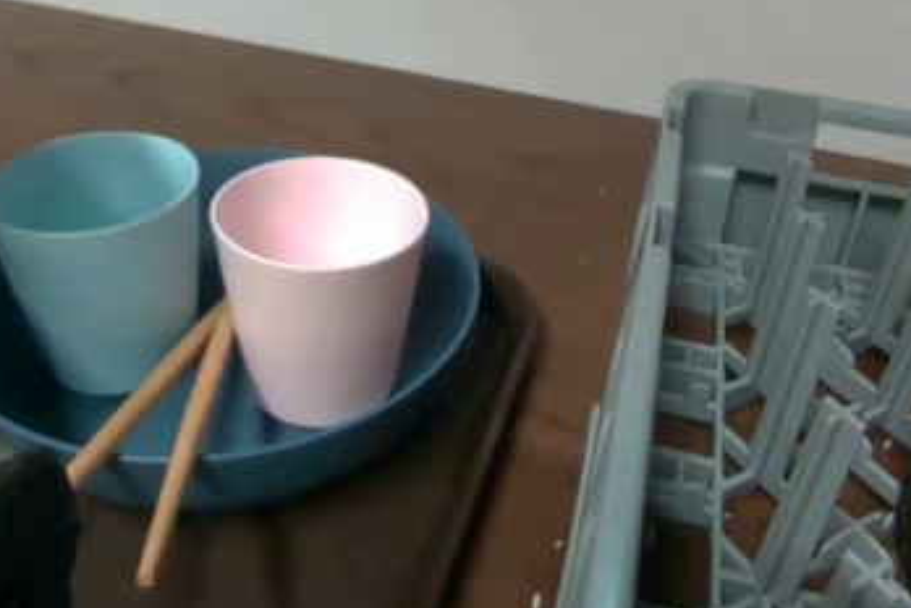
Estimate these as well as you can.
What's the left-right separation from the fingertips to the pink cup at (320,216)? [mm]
57 millimeters left to line up with the pink cup at (320,216).
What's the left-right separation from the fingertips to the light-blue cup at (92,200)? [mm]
148 millimeters left to line up with the light-blue cup at (92,200).
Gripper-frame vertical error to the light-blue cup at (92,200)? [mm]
The up/down offset of the light-blue cup at (92,200) from the tool axis, in the gripper frame, is 64 millimeters down.
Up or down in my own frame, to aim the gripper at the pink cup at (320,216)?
For pointing at the pink cup at (320,216), the required vertical shift in the gripper's own frame is down.
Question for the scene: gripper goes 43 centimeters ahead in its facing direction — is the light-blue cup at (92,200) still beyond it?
No.
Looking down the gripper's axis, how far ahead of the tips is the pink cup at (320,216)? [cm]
Approximately 22.5 centimeters.
